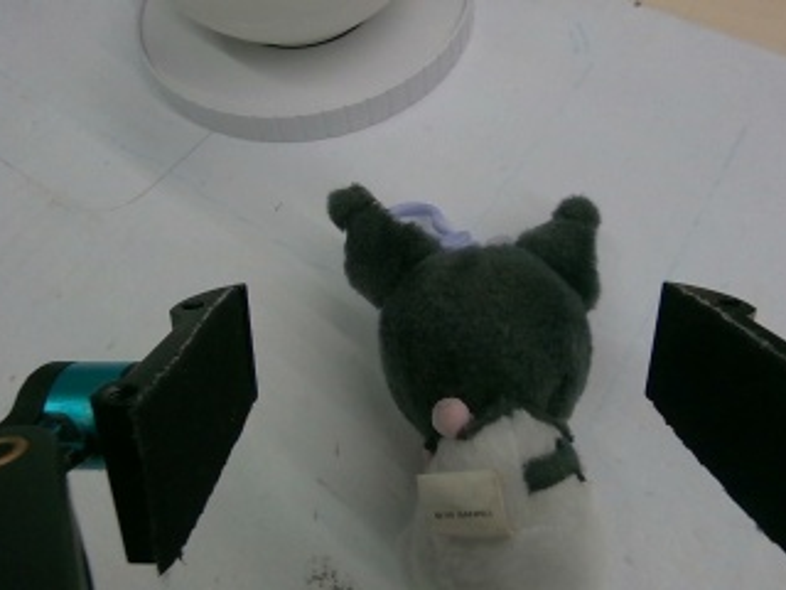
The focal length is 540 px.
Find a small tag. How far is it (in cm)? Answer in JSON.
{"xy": [463, 497], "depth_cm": 11.4}
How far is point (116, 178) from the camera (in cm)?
23.6
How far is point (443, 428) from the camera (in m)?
0.134
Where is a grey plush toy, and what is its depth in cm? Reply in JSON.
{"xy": [485, 306], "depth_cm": 14.1}
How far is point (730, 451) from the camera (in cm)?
8.4
